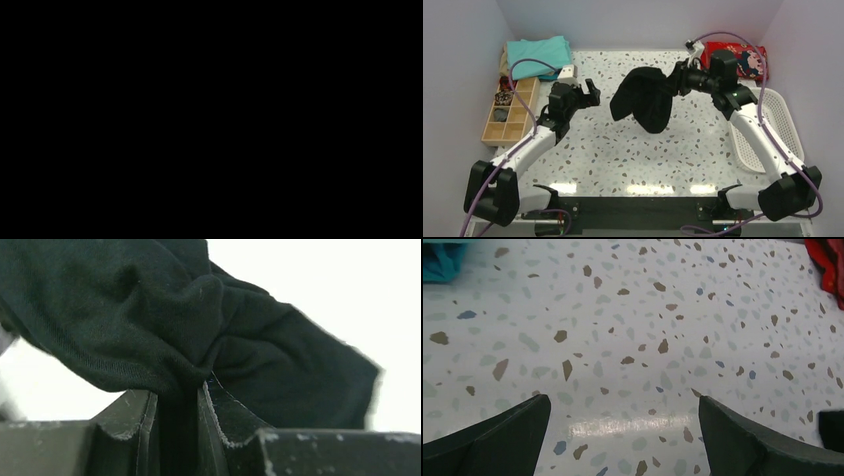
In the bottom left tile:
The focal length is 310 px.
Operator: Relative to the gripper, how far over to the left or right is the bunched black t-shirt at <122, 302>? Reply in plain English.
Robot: I need to move sideways to line up with the bunched black t-shirt at <122, 302>, and the move is 0.022 m left.
